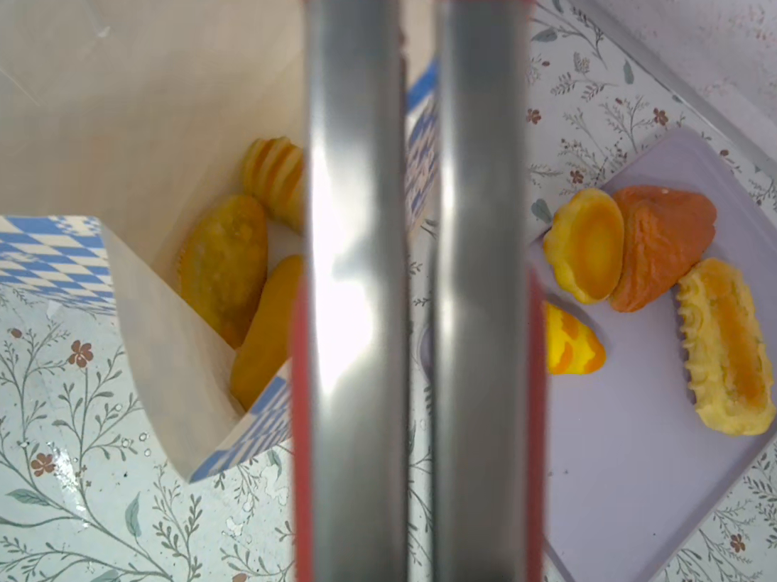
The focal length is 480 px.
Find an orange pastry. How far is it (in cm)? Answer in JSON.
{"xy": [671, 218], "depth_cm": 43.9}
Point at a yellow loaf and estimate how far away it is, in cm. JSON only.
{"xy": [723, 336], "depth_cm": 41.9}
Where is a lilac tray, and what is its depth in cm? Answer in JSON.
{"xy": [643, 473], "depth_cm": 42.1}
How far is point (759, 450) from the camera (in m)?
0.44
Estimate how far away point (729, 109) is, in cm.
54.8
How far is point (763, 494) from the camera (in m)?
0.44
